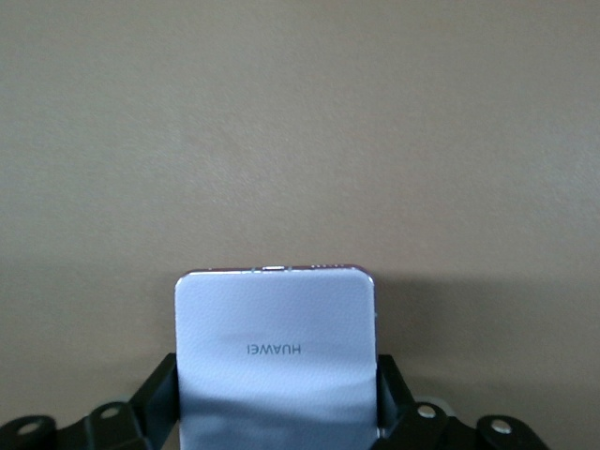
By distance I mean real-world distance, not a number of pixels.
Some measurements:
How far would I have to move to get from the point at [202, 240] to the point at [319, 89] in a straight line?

0.079 m.

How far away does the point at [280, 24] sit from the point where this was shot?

0.150 m.

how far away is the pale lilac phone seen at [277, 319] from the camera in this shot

0.129 m.

